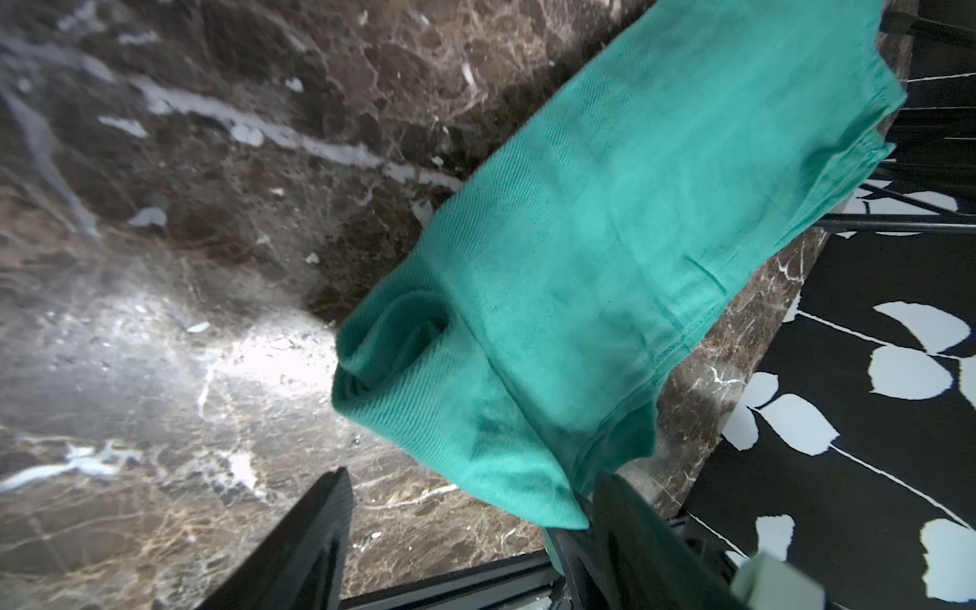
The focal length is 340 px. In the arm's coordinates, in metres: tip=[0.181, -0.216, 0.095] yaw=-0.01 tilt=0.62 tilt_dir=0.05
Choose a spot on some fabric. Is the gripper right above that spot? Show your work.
Fabric: pixel (513, 348)
Where the gripper would land: (417, 404)
Offset right in the image ≈ 0.063 m
Offset up in the image ≈ -0.011 m (measured parallel to the ground, though from here the point appears above the landing spot)
Image right, in the arm's axes = (cos(yaw), sin(yaw)) = (cos(-0.01), sin(-0.01)) = (1.000, -0.010)
Image up, in the arm's axes = (-sin(yaw), cos(yaw)) = (0.010, 1.000)
Move = offset right × image right + offset up × image up = 0.063 × (1.000, -0.010) + (-0.011) × (0.010, 1.000) = (0.063, -0.012) m
Target = tip + move = (0.181, -0.216) + (0.063, -0.012) = (0.244, -0.228) m
Length of the move = √(0.063² + (-0.012)²) = 0.064 m
Lined up (within 0.02 m)? 0.064 ≥ 0.02, so no
